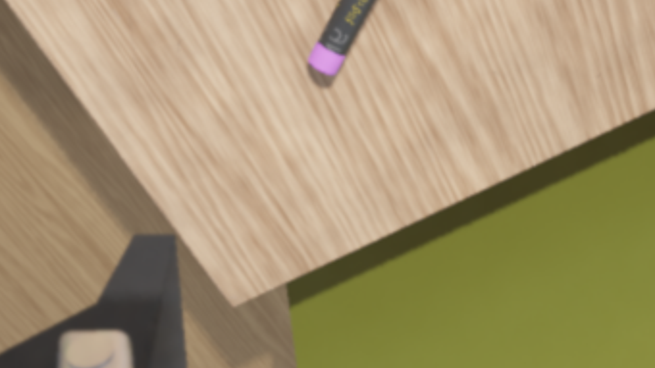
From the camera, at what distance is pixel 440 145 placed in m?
0.417

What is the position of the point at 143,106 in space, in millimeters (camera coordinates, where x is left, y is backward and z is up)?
(103, -377, 43)

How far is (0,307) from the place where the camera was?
4.159ft

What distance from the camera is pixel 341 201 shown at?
427 millimetres

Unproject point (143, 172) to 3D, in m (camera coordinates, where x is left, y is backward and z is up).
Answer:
(0.108, -0.398, 0.007)

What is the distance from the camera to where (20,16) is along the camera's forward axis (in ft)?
1.121

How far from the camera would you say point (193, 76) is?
0.372 metres

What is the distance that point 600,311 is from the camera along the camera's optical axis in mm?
493

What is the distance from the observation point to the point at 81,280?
4.139ft

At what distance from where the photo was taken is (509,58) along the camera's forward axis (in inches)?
15.49

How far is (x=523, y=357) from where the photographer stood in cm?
49.2
